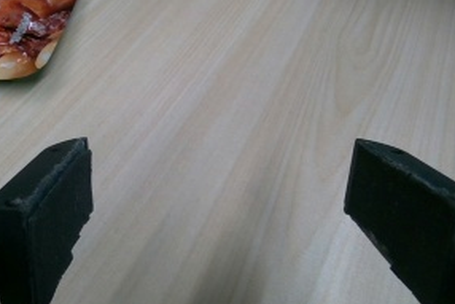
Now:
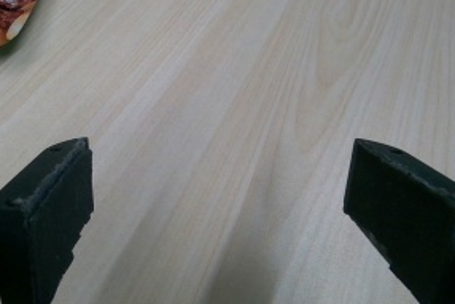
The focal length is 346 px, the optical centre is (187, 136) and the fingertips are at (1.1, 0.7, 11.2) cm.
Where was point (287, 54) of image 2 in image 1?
[305, 82]
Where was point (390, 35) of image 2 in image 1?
[407, 62]
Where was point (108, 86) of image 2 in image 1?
[132, 113]
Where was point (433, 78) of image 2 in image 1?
[452, 106]
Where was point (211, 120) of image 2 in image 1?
[233, 147]
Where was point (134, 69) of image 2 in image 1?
[157, 96]
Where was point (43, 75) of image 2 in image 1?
[70, 102]
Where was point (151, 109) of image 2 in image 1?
[174, 135]
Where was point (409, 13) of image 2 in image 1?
[425, 40]
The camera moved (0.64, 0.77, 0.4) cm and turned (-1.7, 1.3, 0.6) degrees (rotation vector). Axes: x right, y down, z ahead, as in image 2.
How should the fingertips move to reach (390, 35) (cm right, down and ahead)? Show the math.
In image 1: (407, 62)
Lens distortion: small
Without the rotation = (407, 62) rotated by (1.7, -1.3, -0.6) degrees = (397, 50)
Parallax in y = 50 − 35 = 15 px
Pixels from centre = 50 − 136 = -86 px
Depth = (focal length × move down − pixels from centre × move ahead) / parallax = (346 × 0.77 − (-86) × 0.4) / 15 = (266.42 − (-34.4)) / 15 = 300.82 / 15 = 20.1 cm
Right of the camera ≈ 12.0 cm
Down from the camera ≈ -5.9 cm
Offset = (right, down, depth) − fingertips = (12.0, -5.9, 20.1) − (1.1, 0.7, 11.2) = (10.9, -6.6, 8.9) cm
Is that point where the fingertips would close? no
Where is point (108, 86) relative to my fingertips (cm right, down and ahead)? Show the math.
In image 1: (132, 113)
Lens distortion: small
Without the rotation = (132, 113) rotated by (1.7, -1.3, -0.6) degrees = (123, 103)
Parallax in y = 103 − 86 = 17 px
Pixels from centre = 103 − 136 = -33 px
Depth = (focal length × move down − pixels from centre × move ahead) / parallax = (346 × 0.77 − (-33) × 0.4) / 17 = (266.42 − (-13.2)) / 17 = 279.62 / 17 = 16.4 cm
Right of the camera = (x − centre x) × depth / focal length = (108 − 187) × 16.4 / 346 = -3.7 cm
Down from the camera = (y − centre y) × depth / focal length = (86 − 136) × 16.4 / 346 = -2.4 cm
Offset = (right, down, depth) − fingertips = (-3.7, -2.4, 16.4) − (1.1, 0.7, 11.2) = (-4.8, -3.1, 5.2) cm
Is that point where the fingertips would close? no
